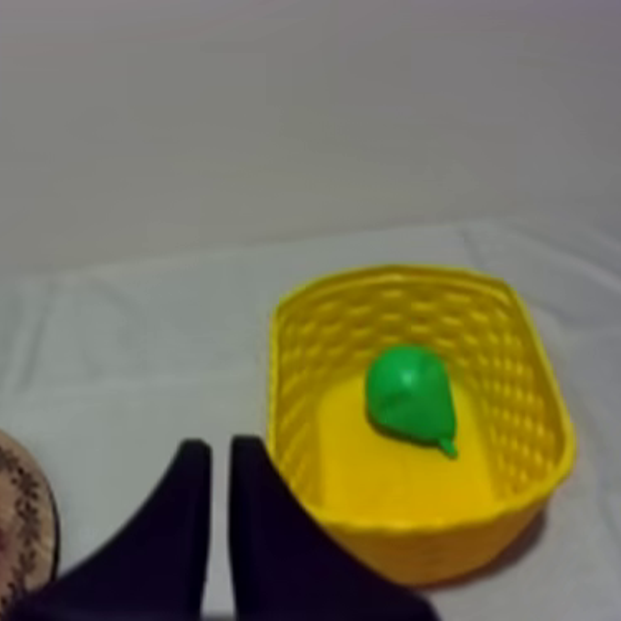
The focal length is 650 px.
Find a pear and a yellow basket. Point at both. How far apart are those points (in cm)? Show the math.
Pear: pixel (408, 397), depth ~ 43.6 cm
Yellow basket: pixel (466, 535), depth ~ 30.6 cm
Gap in the image plane ~ 5.7 cm
Depth gap = 43.6 - 30.6 = 13.0 cm
Straight-line distance = sqrt(gap in the image plane**2 + depth gap**2) = sqrt(5.7**2 + 13.0**2) = 14.2 cm
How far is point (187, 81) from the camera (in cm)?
57.9
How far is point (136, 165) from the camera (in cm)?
62.5
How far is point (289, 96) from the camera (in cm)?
59.2
